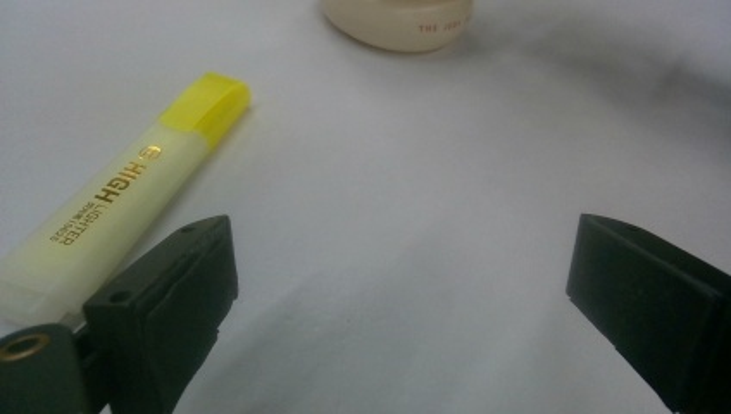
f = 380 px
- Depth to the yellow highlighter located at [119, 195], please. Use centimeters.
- 12.6 centimeters
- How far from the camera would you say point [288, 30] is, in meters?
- 0.230 meters
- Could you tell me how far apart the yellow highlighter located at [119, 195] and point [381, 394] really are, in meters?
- 0.108 meters
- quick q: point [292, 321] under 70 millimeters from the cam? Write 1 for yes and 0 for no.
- 0
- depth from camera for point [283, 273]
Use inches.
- 5.3 inches
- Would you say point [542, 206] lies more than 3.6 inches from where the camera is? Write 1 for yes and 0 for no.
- 1
